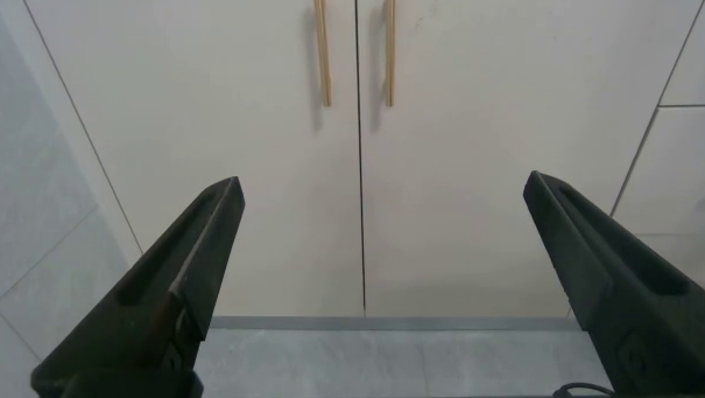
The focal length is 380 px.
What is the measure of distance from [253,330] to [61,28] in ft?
2.050

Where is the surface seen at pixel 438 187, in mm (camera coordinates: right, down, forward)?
(128, -17, 561)

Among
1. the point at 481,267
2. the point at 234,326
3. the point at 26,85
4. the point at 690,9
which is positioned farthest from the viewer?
the point at 234,326

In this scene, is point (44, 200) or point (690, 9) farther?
point (44, 200)

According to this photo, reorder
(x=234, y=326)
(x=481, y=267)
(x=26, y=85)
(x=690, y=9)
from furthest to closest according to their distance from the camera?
(x=234, y=326) → (x=481, y=267) → (x=26, y=85) → (x=690, y=9)

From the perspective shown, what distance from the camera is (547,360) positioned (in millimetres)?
764

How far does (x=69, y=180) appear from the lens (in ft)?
1.799

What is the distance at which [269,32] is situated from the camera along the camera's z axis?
450 millimetres

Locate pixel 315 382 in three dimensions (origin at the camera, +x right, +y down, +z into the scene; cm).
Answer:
(-7.2, 36.0, 74.5)

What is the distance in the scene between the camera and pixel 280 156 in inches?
21.39

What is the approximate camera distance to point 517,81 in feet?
1.539

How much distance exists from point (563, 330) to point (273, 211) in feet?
2.178

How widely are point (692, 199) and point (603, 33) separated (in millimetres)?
318

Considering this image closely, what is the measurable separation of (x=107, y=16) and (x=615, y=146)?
665 millimetres

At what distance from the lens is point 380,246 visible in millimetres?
631

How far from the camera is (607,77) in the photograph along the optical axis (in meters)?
0.462

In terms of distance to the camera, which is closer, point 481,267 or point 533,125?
point 533,125

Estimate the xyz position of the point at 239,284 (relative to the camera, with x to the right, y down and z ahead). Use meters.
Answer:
(-0.203, 0.154, 0.691)

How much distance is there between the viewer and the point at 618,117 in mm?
490

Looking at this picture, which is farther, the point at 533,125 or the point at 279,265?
the point at 279,265

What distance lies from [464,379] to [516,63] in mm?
594

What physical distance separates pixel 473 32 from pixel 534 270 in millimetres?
417

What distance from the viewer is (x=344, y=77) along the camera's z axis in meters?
0.476
